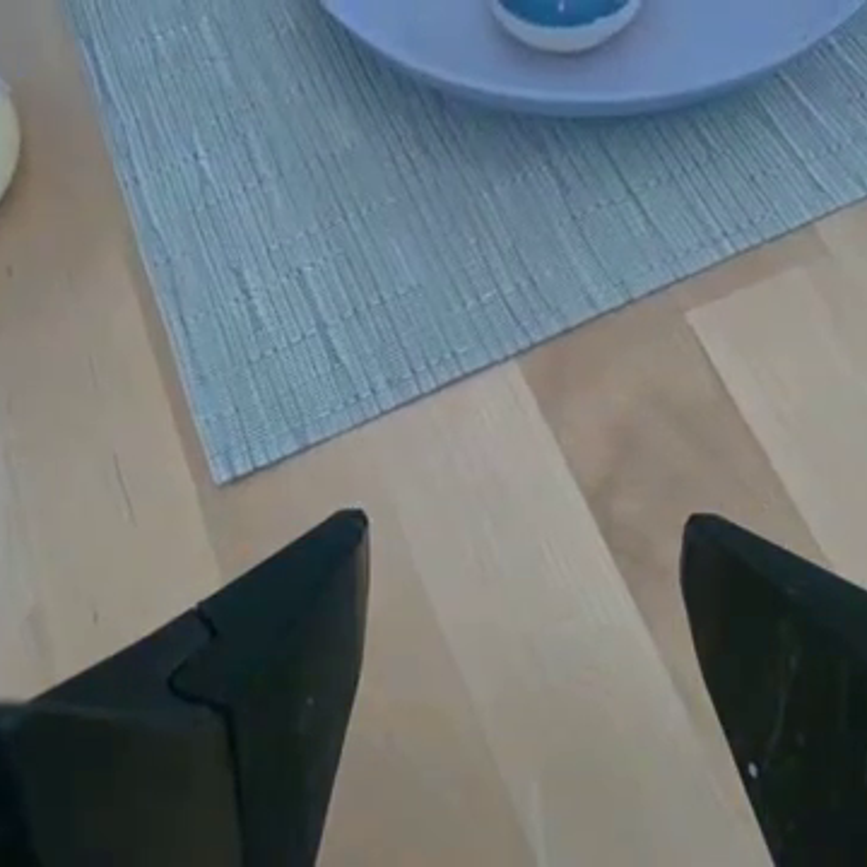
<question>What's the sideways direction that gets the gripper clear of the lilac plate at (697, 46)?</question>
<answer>Left</answer>
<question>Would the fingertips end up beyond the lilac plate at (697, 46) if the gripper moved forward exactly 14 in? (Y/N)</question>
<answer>Y</answer>
